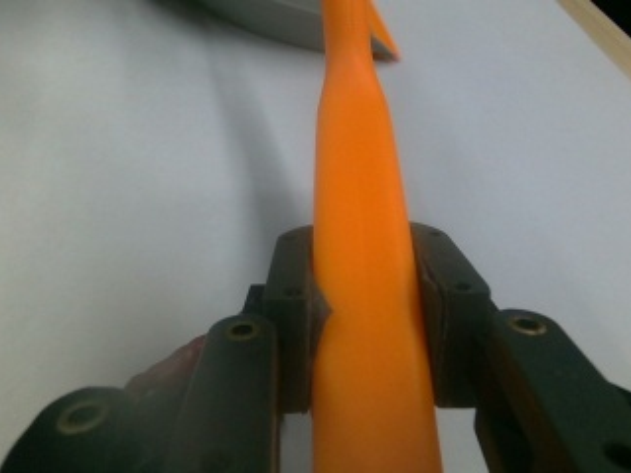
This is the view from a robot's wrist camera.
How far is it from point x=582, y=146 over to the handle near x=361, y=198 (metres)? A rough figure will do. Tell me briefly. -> Straight line: 0.22 metres.
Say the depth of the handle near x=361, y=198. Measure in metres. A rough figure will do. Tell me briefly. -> Looks like 0.09 metres.
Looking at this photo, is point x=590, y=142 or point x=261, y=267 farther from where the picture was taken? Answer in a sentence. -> My answer is point x=590, y=142.
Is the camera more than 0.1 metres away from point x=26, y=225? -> yep
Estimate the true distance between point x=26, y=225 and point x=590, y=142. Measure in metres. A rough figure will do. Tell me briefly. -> 0.29 metres or so.
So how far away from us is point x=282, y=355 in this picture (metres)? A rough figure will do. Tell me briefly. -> 0.08 metres or so.
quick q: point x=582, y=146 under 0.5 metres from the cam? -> yep
